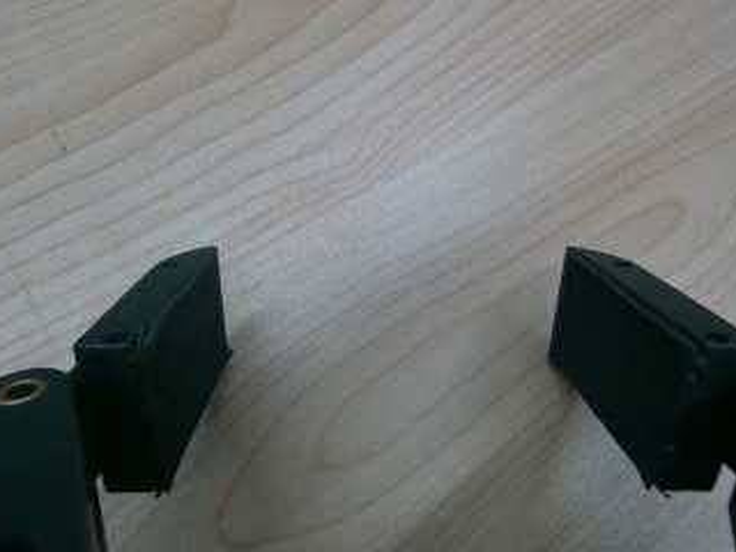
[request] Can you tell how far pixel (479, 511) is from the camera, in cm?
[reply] Its depth is about 9.1 centimeters.
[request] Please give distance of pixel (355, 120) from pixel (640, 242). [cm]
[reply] They're about 7.7 centimeters apart.
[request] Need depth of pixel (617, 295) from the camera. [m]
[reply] It's 0.074 meters away.
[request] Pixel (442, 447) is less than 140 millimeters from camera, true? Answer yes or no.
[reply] yes
